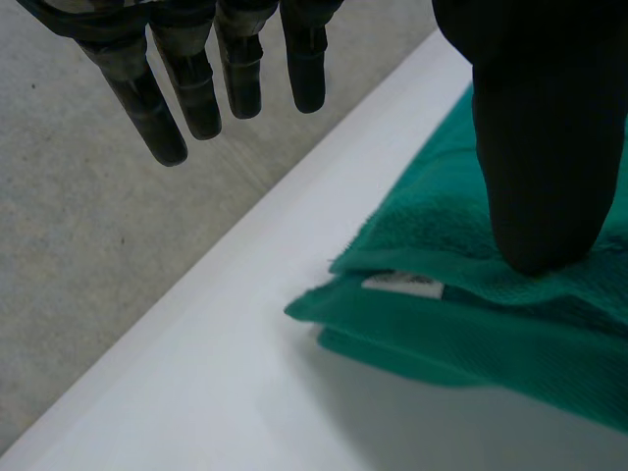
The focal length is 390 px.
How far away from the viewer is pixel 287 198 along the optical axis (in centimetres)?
53.5

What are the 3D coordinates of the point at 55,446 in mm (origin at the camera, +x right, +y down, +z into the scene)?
(-282, 226, 415)

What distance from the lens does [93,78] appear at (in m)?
0.526

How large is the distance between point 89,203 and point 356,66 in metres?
0.489

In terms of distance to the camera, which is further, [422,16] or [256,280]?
[422,16]

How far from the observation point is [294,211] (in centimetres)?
47.3

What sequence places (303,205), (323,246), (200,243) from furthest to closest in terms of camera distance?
(200,243)
(303,205)
(323,246)

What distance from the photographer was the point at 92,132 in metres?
0.533

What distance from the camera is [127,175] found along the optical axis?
0.557m

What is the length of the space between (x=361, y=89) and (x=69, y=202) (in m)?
0.504

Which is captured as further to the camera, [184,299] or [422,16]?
[422,16]

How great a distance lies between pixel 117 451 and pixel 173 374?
7.2cm

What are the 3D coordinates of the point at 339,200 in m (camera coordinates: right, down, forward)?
(0.025, -0.040, 0.401)

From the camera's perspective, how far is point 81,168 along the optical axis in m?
0.533

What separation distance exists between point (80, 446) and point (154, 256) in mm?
278

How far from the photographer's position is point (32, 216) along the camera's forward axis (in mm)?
516

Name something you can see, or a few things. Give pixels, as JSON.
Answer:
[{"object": "towel", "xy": [461, 305]}, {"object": "white label", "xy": [401, 283]}]

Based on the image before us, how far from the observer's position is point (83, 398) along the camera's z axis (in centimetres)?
47.6
